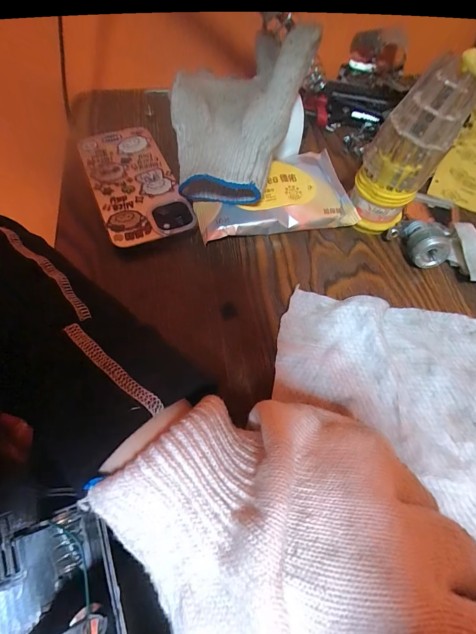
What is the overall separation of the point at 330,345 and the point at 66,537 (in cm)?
18.8

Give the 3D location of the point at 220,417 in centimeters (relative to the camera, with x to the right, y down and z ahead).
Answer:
(-0.7, 4.2, 12.9)

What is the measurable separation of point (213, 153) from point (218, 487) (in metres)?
0.216

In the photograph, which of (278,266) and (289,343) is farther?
(278,266)

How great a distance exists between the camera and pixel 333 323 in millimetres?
229

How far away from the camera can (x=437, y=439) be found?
0.197 meters

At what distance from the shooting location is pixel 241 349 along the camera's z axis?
0.220 m

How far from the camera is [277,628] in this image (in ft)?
0.285

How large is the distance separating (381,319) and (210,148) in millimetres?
179

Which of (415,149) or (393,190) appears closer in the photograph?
(415,149)

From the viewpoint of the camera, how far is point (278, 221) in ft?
0.839

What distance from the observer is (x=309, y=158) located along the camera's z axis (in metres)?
0.280

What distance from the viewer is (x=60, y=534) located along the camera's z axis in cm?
15.2

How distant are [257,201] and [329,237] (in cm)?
7.1

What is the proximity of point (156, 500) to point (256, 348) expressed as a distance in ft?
0.422

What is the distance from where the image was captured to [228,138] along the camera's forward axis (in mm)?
230

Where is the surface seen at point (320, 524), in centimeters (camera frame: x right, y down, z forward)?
(2.7, 6.8, 10.1)

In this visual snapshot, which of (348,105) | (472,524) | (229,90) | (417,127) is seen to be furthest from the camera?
(348,105)

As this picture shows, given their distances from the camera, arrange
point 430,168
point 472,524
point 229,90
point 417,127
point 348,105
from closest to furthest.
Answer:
point 472,524, point 417,127, point 430,168, point 229,90, point 348,105

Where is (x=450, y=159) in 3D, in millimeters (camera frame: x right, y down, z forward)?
(212, -157, 310)

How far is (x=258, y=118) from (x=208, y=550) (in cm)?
25.1

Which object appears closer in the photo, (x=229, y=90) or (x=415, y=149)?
(x=415, y=149)

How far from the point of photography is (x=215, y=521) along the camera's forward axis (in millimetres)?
102
